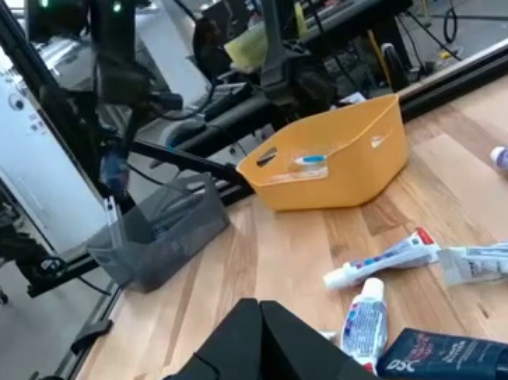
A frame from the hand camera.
In terms of distance to the camera, between the orange bin at pixel (329, 161) and the grey bin at pixel (142, 246) the larger belongs to the grey bin.
The breadth of the grey bin at pixel (142, 246) is about 19.7 cm.
The vector from the orange bin at pixel (329, 161) to the grey bin at pixel (142, 246) has a length of 27.8 cm.
